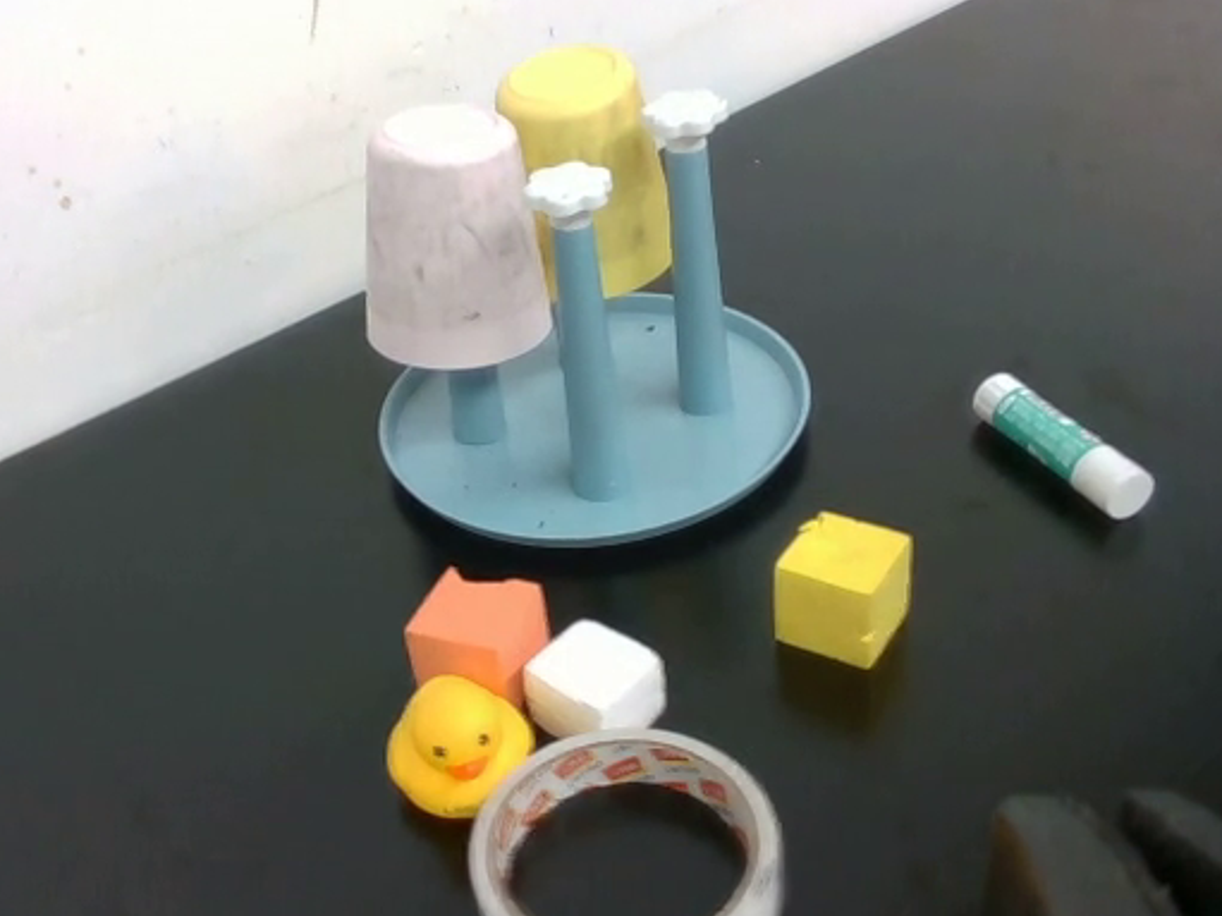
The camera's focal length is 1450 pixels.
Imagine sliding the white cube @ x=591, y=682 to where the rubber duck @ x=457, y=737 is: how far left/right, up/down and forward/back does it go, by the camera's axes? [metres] left by 0.044 m, then down by 0.016 m, then back by 0.016 m
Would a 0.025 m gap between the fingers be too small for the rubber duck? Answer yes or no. yes
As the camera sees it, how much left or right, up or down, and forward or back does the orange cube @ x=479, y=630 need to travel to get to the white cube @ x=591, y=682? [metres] right by 0.038 m, then down by 0.016 m, then back by 0.016 m
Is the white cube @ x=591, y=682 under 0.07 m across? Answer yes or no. yes
